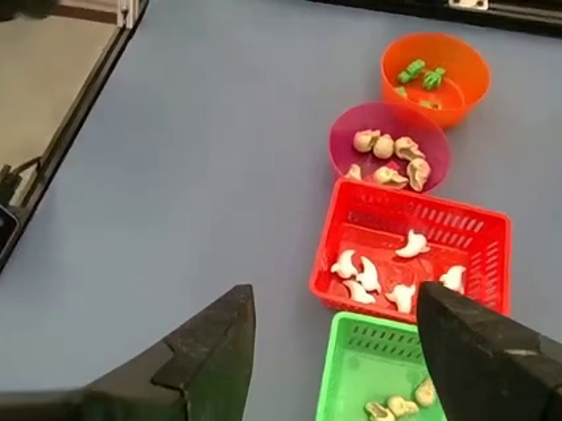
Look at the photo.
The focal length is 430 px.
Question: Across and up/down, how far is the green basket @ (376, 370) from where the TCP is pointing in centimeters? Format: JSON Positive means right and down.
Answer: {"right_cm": 5.6, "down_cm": 16.9}

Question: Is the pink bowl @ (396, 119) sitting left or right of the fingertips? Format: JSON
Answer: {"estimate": "right"}

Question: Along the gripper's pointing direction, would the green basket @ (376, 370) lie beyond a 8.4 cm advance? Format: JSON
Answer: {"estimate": true}

